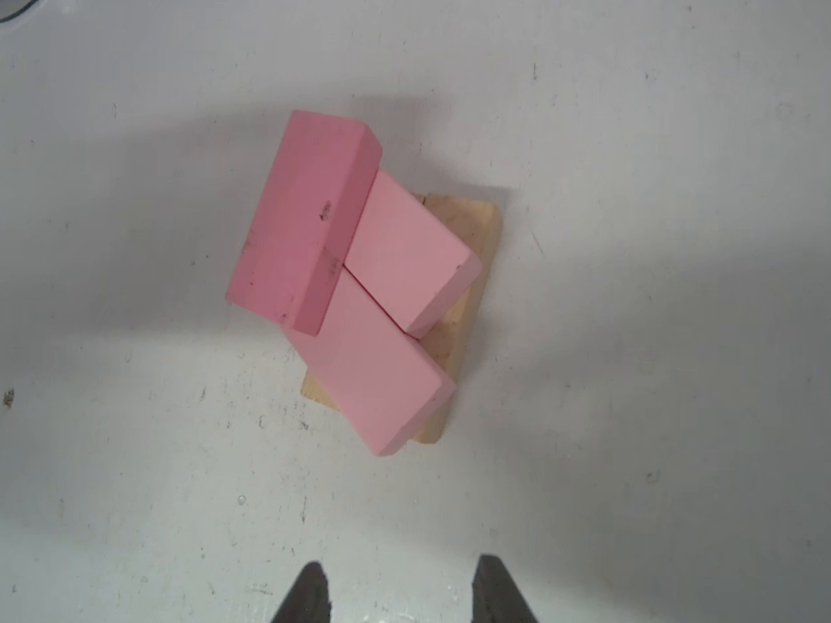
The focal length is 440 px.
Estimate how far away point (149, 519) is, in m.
0.184
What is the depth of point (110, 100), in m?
0.241
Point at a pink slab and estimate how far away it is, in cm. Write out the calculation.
Pixel: (325, 166)
Endpoints: (270, 319), (341, 118)
Apparent size = √((341 − 270)² + (319 − 118)²) = 213 px
Actual size ≈ 6.2 cm
Distance from the camera = focal length × actual size ÷ apparent size = 440 × 6.2 ÷ 213 = 12.8 cm
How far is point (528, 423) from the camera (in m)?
0.136
